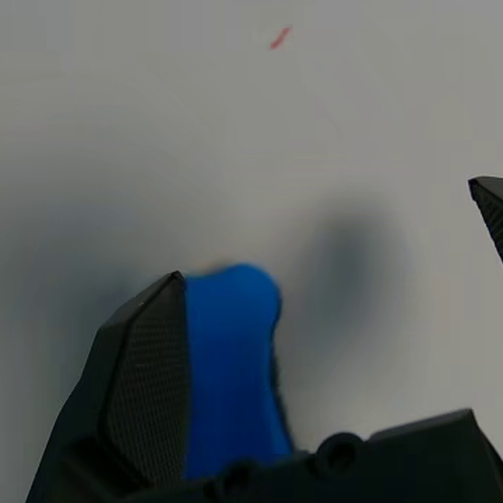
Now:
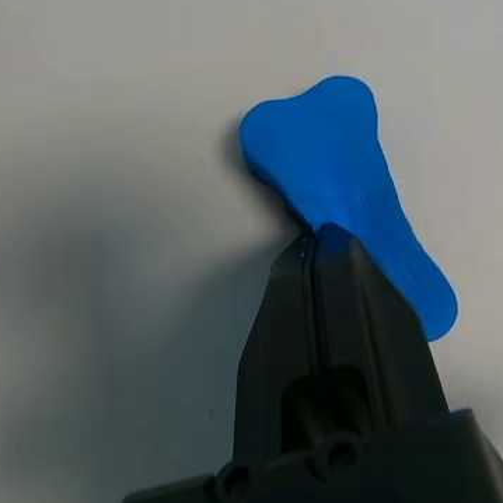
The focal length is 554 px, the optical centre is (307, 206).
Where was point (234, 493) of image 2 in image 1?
on the gripper
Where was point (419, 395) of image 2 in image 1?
on the gripper
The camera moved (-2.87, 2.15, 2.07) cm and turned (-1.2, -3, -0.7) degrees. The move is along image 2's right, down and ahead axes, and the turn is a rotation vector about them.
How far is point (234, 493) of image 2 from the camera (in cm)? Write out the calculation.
Match in image 1: it moves with the camera, so can't triangulate
Depth ≈ 6.8 cm
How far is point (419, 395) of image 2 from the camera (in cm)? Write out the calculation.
Match in image 1: it moves with the camera, so can't triangulate
Depth ≈ 8.0 cm
